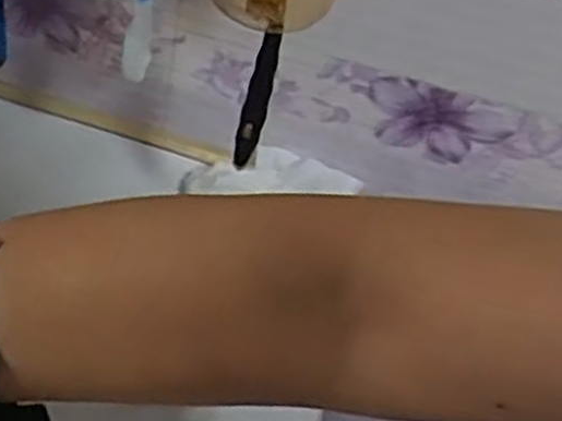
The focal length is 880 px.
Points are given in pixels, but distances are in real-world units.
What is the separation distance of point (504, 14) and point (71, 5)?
1.008 ft

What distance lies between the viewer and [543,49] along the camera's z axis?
587mm

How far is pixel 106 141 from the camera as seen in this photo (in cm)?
71.5

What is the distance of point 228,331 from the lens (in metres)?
0.306

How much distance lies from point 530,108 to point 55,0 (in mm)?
350

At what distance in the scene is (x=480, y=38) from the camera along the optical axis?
591mm

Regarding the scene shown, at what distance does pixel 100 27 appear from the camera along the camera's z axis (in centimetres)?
65.6

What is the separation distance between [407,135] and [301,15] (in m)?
0.231

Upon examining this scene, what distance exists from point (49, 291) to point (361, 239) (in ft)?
0.355

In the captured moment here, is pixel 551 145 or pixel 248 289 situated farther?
pixel 551 145

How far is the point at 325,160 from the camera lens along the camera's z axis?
69.6cm

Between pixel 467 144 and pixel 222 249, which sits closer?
pixel 222 249

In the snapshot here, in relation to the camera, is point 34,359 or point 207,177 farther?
point 207,177

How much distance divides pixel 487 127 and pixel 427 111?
0.042 meters

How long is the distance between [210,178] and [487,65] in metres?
0.219

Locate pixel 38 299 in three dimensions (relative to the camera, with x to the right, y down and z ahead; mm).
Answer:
(-84, 31, 299)

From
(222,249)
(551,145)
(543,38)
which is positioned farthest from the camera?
(551,145)

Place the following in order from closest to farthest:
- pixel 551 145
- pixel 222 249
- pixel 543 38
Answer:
pixel 222 249
pixel 543 38
pixel 551 145

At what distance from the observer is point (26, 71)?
0.702m

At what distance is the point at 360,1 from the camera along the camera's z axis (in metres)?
0.586

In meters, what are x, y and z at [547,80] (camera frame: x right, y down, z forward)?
(0.172, -0.087, 0.605)

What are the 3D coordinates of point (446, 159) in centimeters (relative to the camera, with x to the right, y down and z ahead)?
(12.1, -3.9, 67.5)

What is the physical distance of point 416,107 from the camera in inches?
25.35
